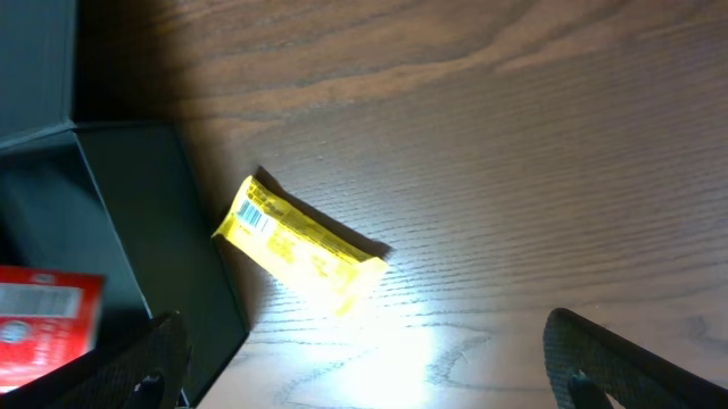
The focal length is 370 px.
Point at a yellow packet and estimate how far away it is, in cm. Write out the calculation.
Location: (324, 268)
Endpoints: (231, 207), (367, 294)
Size in the image = √((367 - 231)² + (294 - 207)²) = 161 px
Actual size ≈ 11.5 cm
Distance = focal length · actual size / size in the image = 370 · 11.5 / 161 = 26.4 cm
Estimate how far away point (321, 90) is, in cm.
24.3
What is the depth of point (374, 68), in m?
0.233
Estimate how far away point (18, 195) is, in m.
0.304
